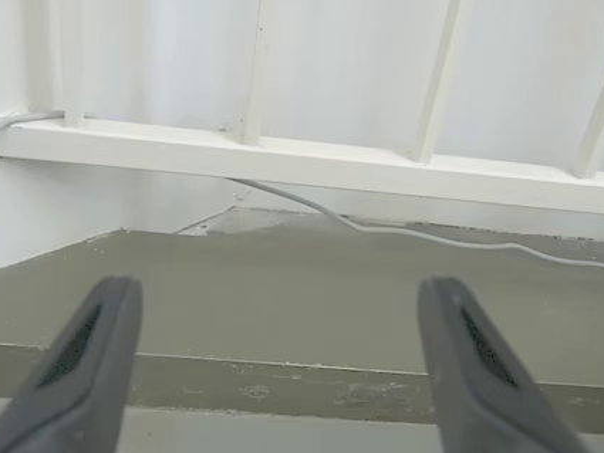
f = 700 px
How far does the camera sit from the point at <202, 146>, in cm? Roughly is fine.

Around 74 cm.

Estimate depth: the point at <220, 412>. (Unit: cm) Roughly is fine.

Around 75 cm.

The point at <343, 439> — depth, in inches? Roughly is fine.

Around 29 in.

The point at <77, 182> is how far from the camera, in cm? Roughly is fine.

Around 83 cm.

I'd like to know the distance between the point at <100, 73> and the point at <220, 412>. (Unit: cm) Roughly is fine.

Around 41 cm.

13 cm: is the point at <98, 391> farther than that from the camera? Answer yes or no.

No.

